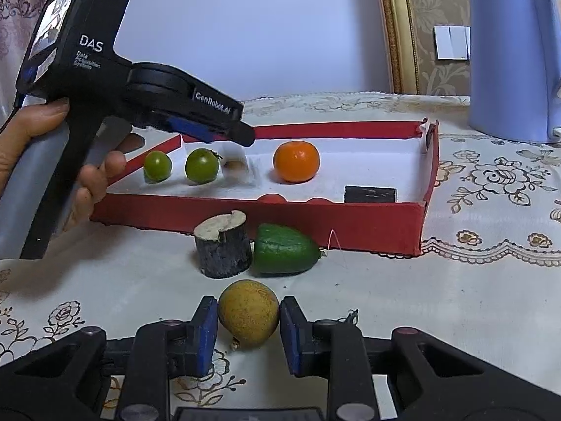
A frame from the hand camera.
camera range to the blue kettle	307 millimeters
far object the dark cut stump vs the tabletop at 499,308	the dark cut stump
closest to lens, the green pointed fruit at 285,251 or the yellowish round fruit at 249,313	the yellowish round fruit
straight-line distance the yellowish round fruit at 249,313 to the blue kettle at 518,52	420 millimeters
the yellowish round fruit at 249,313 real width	24 millimeters
